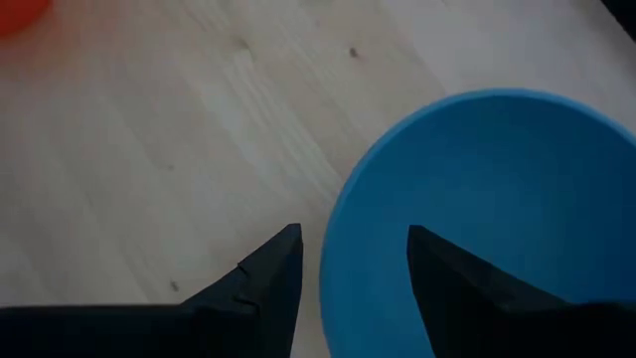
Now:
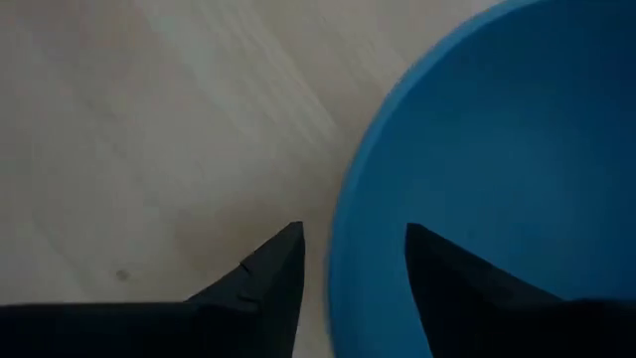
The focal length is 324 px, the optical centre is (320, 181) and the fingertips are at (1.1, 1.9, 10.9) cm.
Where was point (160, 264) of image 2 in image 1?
[202, 279]
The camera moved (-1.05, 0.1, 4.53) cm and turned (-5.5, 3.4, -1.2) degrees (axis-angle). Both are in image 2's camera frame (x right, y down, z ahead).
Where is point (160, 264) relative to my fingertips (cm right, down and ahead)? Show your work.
In image 1: (202, 279)
Lens distortion: small
Without the rotation = (202, 279) rotated by (5.5, -3.4, 1.2) degrees = (181, 245)
Shift in x = 181 - 160 = 21 px
Pixels from centre = 181 - 320 = -139 px
Depth = (focal length * move right - pixels from centre * move ahead) / shift = (324 * (-1.05) - (-139) * 4.53) / 21 = (-340.2 - (-629.67)) / 21 = 289.47 / 21 = 13.8 cm
Right of the camera = (x - centre x) * depth / focal length = (160 - 320) * 13.8 / 324 = -6.8 cm
Down from the camera = (y - centre y) * depth / focal length = (264 - 181) * 13.8 / 324 = 3.5 cm
Offset = (right, down, depth) - fingertips = (-6.8, 3.5, 13.8) - (1.1, 1.9, 10.9) = (-7.9, 1.6, 2.9) cm
Between the fingers? no
